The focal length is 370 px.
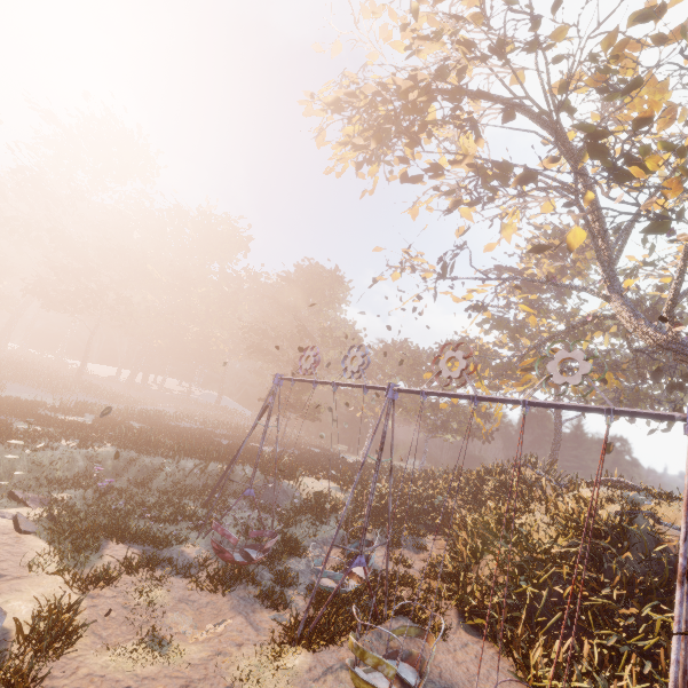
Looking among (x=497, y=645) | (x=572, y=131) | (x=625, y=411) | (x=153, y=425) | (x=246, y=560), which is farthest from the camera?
(x=153, y=425)

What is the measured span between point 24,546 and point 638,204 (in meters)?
21.8

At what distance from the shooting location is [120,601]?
26.2 ft

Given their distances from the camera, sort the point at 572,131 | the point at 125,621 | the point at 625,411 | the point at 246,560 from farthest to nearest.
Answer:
the point at 572,131, the point at 246,560, the point at 125,621, the point at 625,411

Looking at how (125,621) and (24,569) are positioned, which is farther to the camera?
(24,569)

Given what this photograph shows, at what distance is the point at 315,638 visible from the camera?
8204 mm

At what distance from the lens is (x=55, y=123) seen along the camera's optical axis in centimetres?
5337

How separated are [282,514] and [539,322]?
42403 mm

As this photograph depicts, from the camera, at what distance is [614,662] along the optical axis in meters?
8.92

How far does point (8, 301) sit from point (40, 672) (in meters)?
67.1

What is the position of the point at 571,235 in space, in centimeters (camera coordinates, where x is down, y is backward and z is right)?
(-437, -1501, 921)

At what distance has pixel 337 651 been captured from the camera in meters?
7.97

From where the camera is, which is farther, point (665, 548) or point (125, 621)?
point (665, 548)

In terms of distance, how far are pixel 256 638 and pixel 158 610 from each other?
232cm

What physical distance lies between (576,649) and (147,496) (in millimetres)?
15978

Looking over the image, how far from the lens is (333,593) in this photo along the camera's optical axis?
28.0ft

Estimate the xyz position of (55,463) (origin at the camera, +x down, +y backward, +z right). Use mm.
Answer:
(5026, -15175, -12136)

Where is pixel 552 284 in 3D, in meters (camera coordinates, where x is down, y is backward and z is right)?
(-2.99, -18.78, 10.57)

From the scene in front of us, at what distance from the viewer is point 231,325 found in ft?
211

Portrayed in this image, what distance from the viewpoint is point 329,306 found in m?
55.5

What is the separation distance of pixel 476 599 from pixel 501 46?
1979 cm

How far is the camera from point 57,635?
21.1 ft

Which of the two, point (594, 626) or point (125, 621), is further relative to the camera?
point (594, 626)
